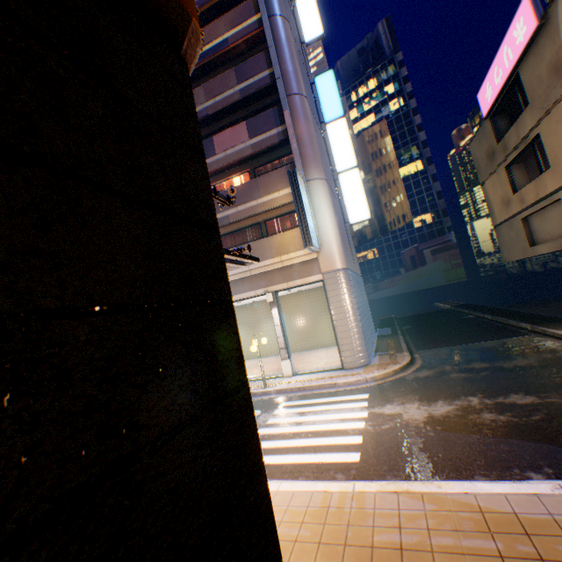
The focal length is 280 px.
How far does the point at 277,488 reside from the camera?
202 inches

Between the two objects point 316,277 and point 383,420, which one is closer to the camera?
point 383,420

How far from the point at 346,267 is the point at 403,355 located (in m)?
4.87

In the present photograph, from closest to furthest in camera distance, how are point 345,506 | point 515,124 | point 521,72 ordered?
1. point 345,506
2. point 521,72
3. point 515,124

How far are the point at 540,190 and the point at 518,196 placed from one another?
2.05 meters

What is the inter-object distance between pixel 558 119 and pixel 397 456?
13844mm

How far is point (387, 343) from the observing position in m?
16.7

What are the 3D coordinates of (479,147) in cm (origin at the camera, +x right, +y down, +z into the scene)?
(1266, -847, 1789)

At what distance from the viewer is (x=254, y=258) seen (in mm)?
4988

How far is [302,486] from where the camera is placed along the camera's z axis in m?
5.02

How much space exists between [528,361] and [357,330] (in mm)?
5887

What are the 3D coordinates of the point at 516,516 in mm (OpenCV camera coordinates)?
(2963, 2963, 3531)

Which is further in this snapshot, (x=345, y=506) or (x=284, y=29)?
(x=284, y=29)

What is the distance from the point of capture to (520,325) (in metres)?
14.5

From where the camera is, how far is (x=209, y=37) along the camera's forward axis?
1558cm

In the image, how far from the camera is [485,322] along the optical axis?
17984mm

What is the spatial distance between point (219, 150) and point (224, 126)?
8.81 ft

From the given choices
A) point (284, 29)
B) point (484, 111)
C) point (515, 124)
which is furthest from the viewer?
point (484, 111)

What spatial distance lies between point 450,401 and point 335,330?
5695mm

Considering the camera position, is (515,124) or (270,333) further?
(270,333)

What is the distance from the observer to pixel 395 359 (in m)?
12.6

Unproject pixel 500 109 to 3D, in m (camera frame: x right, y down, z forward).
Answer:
(11.88, -9.31, 15.24)

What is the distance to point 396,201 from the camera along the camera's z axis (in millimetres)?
35250
